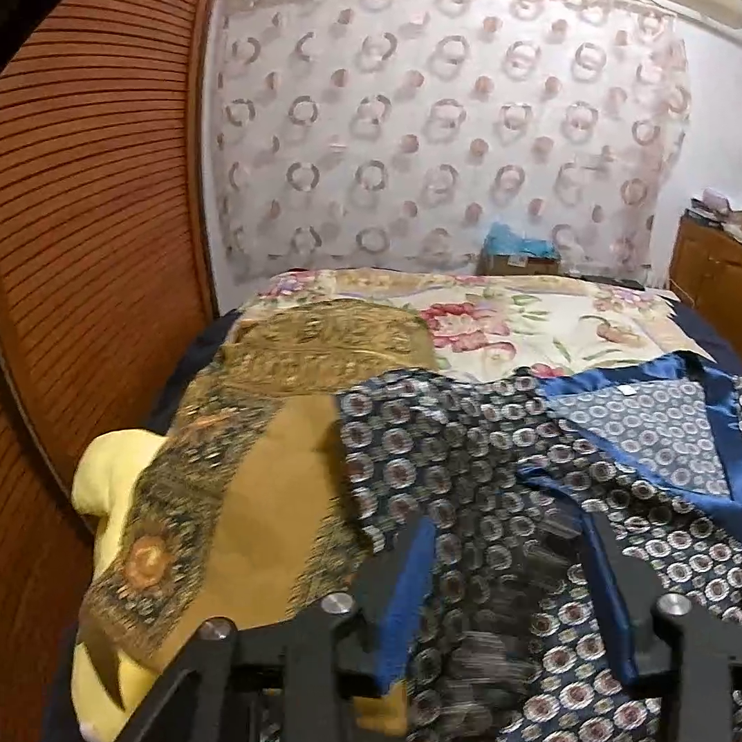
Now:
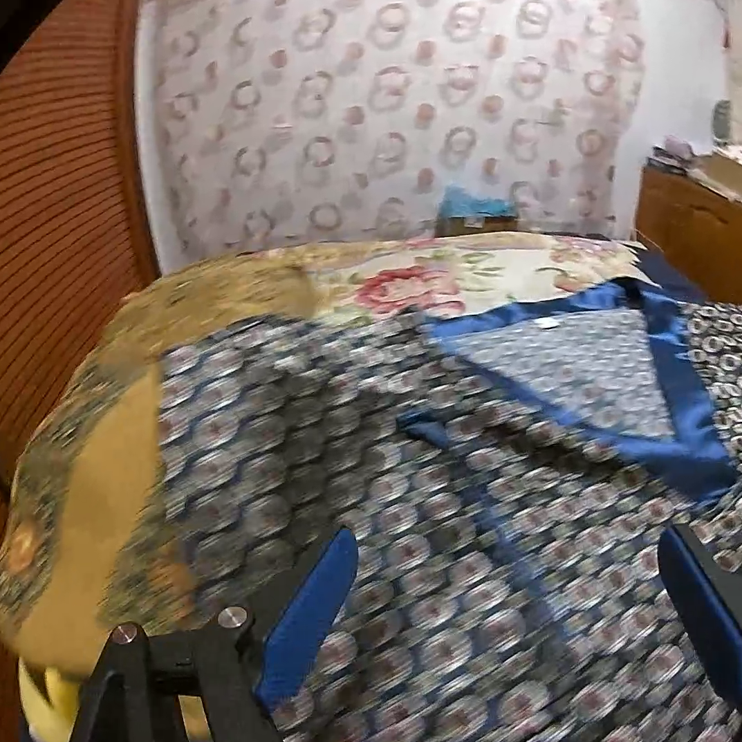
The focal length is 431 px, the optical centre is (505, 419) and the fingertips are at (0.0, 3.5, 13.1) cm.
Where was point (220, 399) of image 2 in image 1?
[399, 446]
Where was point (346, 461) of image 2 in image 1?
[488, 504]
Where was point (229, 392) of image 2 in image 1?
[405, 440]
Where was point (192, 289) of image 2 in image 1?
[326, 329]
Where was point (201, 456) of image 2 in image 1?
[392, 496]
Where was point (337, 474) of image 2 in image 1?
[484, 515]
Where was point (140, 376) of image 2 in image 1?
[279, 408]
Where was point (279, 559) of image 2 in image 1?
[459, 585]
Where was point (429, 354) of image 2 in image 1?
[545, 415]
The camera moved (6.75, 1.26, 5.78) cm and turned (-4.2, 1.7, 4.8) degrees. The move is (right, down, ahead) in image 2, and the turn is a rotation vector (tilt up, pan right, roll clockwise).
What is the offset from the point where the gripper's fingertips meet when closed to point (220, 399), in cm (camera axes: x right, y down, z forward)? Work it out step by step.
In image 1: (399, 446)
Lens distortion: too large to triangulate
Depth by eye ≈ 16.5 cm
Right of the camera ≈ -13.0 cm
Down from the camera ≈ -0.9 cm
Offset = (right, down, depth) − fingertips = (-13.0, -0.9, 16.5) − (0.0, 3.5, 13.1) = (-13.0, -4.4, 3.4) cm
Between the fingers? no
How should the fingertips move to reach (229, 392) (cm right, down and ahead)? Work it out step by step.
In image 1: (405, 440)
Lens distortion: too large to triangulate
Depth by eye ≈ 17.0 cm
Right of the camera ≈ -12.8 cm
Down from the camera ≈ -1.2 cm
Offset = (right, down, depth) − fingertips = (-12.8, -1.2, 17.0) − (0.0, 3.5, 13.1) = (-12.8, -4.7, 3.9) cm
Between the fingers? no
